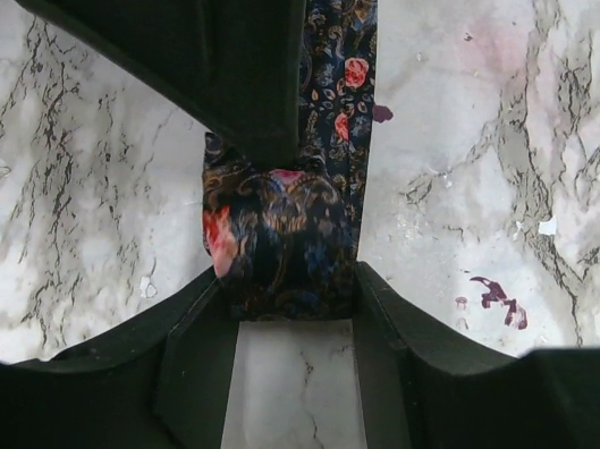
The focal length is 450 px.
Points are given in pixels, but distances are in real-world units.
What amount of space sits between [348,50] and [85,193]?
0.345ft

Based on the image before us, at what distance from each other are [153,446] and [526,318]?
0.135 m

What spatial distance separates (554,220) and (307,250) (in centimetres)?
10.6

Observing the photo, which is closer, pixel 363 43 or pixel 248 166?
pixel 248 166

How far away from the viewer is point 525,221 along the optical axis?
0.164 meters

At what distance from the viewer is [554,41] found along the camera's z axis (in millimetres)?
176

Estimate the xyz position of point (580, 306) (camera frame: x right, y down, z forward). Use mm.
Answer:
(103, 30, 159)

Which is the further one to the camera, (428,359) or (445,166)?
(445,166)

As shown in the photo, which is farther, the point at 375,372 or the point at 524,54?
the point at 524,54

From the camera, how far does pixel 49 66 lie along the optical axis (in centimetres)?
16.8

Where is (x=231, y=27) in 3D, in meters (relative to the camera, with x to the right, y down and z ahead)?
(-0.017, -0.048, 0.108)

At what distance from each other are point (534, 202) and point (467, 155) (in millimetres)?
31

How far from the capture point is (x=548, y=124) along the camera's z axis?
0.170 m

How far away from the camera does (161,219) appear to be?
159mm

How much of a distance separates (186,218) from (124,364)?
10.2 cm

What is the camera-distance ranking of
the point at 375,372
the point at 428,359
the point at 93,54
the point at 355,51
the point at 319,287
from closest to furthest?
1. the point at 428,359
2. the point at 375,372
3. the point at 319,287
4. the point at 355,51
5. the point at 93,54

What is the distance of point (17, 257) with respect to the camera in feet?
0.510

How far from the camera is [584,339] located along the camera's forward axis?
15.7 cm

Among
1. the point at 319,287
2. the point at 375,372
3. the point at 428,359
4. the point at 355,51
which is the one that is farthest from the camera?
the point at 355,51

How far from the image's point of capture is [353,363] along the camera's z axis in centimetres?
15.3

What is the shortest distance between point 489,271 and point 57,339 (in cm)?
15.3

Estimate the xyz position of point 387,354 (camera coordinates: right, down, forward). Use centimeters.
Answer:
(1.6, 2.4, 8.1)

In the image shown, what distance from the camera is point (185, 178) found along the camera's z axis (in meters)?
0.162
